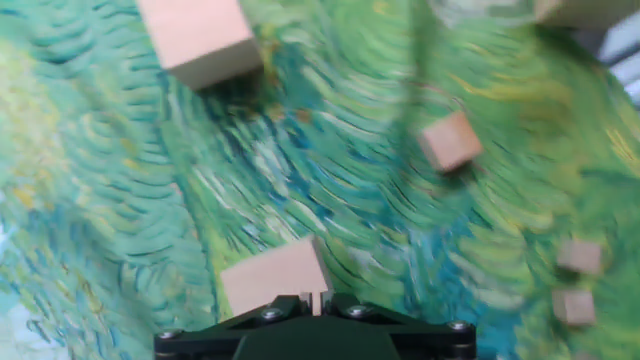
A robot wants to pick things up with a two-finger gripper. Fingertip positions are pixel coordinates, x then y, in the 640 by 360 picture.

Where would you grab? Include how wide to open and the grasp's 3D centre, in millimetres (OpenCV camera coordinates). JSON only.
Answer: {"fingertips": [[543, 246], [601, 260]], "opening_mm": 44, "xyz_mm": [183, 57, 332]}

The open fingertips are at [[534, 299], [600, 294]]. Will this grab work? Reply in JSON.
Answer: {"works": true}

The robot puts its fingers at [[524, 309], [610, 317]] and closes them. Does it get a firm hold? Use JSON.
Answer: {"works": true}

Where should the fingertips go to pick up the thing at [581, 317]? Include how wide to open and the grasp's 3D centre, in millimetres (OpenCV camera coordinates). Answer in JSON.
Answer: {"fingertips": [[538, 303], [597, 302]], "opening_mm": 43, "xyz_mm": [179, 93, 330]}

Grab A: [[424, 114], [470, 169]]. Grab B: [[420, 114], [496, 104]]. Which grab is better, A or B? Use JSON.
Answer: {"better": "A", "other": "slips"}

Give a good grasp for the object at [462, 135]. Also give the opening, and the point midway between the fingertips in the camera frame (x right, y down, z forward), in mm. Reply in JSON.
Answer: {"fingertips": [[412, 161], [476, 127]], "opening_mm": 53, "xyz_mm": [90, -23, 334]}

